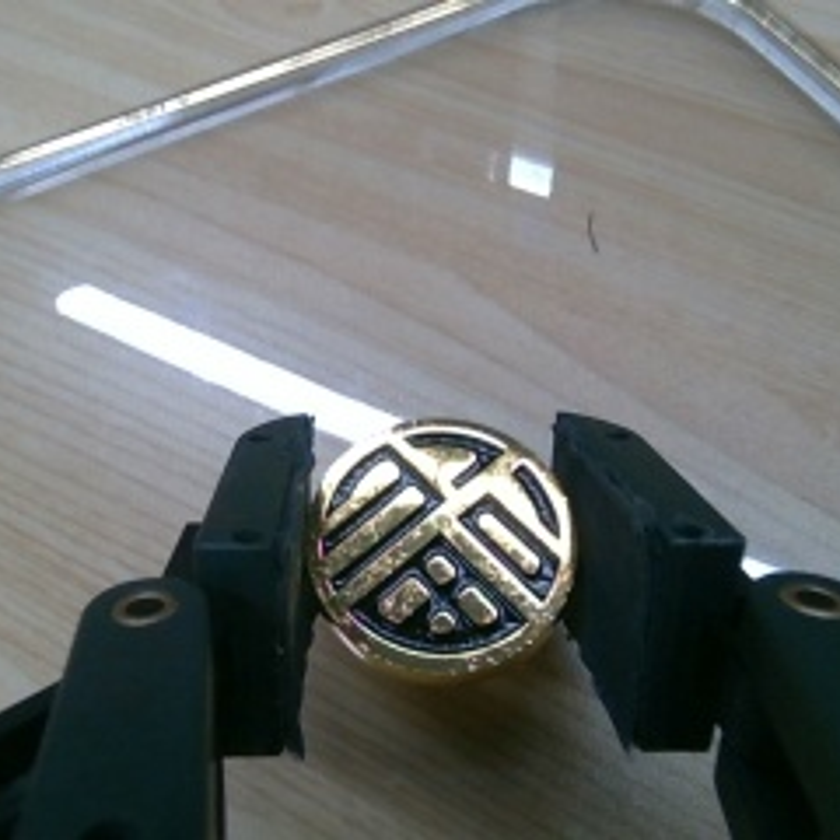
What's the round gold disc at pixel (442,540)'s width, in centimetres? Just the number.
2.7
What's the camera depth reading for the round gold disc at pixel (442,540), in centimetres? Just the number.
7.7
